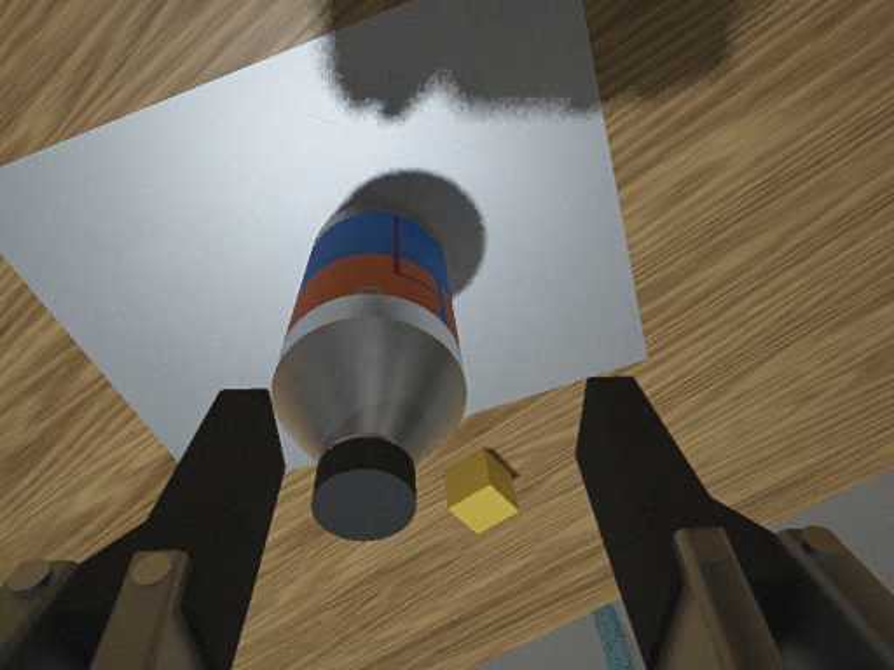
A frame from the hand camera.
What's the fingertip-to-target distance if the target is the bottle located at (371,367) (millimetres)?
69 mm

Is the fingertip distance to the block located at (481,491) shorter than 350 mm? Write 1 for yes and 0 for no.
1

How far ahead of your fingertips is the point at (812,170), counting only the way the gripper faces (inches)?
7.6 in

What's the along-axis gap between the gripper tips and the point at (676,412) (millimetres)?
192 mm

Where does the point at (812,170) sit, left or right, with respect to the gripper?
right

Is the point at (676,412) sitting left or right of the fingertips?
right

